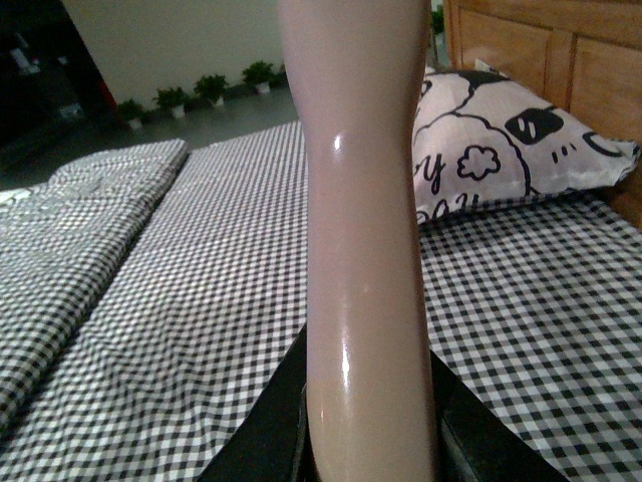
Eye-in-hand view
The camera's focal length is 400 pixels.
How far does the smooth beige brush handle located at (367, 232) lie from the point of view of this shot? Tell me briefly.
Approximately 0.079 m.
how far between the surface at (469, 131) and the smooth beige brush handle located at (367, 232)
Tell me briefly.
approx 0.723 m
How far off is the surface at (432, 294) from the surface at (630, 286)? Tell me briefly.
About 0.274 m.
